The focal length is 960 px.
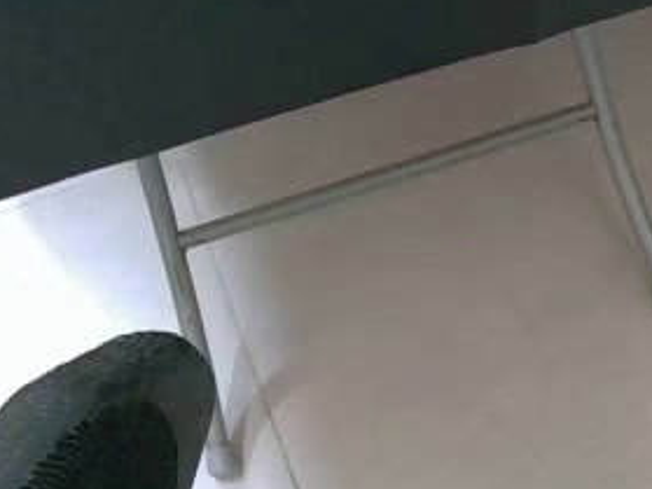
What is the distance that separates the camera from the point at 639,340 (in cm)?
93.9

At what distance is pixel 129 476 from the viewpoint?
0.083 m

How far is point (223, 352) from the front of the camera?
102.6cm

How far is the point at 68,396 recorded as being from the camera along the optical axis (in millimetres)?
81

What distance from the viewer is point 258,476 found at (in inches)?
37.12

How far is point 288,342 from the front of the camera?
101.6 centimetres

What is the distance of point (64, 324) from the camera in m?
1.081

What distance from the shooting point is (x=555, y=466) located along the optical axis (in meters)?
0.890

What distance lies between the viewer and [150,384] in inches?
3.51
